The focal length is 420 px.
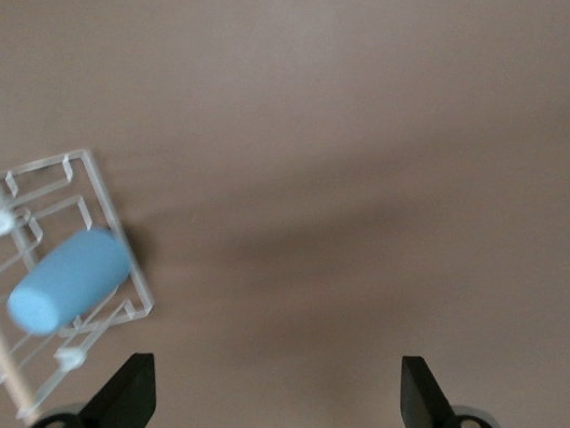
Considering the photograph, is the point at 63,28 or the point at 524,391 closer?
the point at 63,28

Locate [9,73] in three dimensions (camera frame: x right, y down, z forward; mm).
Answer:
(-321, -164, 496)

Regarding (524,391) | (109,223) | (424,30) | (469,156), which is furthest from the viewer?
(524,391)

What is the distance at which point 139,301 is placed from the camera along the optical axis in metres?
0.58

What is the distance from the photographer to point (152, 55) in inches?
18.83

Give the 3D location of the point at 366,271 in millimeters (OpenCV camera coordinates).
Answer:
(107, 75, 544)

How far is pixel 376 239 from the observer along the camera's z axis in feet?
1.74

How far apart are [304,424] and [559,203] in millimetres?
470

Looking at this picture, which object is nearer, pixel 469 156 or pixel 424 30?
pixel 424 30

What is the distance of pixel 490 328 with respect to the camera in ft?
1.83

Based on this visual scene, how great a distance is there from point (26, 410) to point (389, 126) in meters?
0.49

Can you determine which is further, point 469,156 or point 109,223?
point 109,223

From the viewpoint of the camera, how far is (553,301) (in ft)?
1.77

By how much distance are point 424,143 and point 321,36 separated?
17.3 cm

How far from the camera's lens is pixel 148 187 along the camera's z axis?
529 millimetres

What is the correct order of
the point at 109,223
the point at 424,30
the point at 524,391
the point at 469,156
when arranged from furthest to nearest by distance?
the point at 524,391
the point at 109,223
the point at 469,156
the point at 424,30

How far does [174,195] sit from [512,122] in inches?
16.47

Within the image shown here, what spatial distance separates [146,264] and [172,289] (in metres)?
0.05

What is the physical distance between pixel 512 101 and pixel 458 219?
0.15 meters

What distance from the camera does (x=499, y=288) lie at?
0.54m

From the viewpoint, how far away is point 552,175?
49.0 cm

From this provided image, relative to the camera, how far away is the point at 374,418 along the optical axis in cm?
61.7

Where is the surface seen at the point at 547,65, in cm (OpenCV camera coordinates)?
(29.9, -16.9, 45.2)
